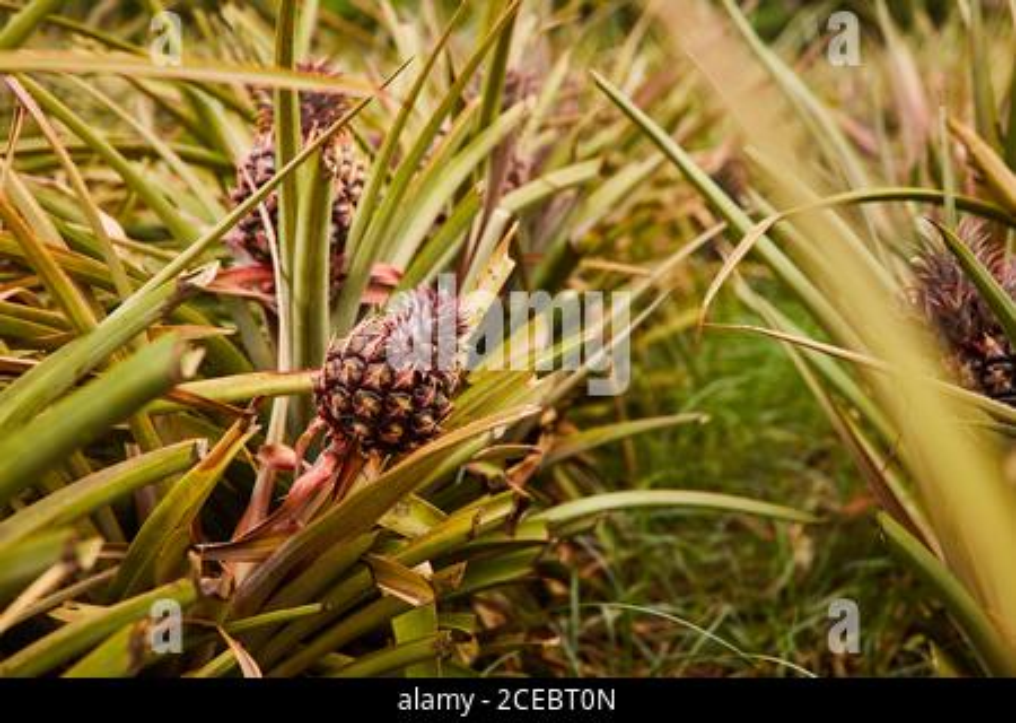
how wide would u say the pineapple seen at (265, 168) is
1) 0.08m
2) 0.12m

2) 0.12m

Figure out the length of the pineapple seen at (265, 168).
1) 0.09m
2) 0.20m
3) 0.13m
4) 0.06m

2) 0.20m

What's the distance to the pineapple seen at (265, 168) from the camera position?
1) 1.02m
2) 1.95m
3) 3.72m

2) 1.95m

